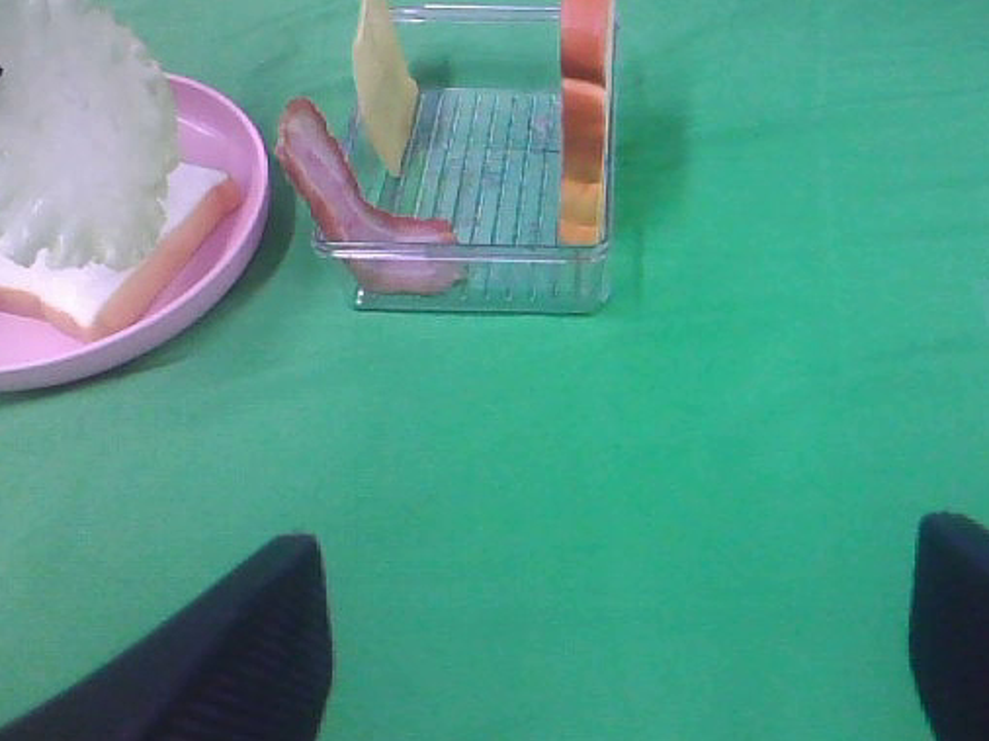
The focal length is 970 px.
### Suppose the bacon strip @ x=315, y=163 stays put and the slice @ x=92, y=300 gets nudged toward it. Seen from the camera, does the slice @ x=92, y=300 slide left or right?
Right.

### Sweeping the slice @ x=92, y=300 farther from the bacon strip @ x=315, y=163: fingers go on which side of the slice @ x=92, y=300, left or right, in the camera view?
Right.

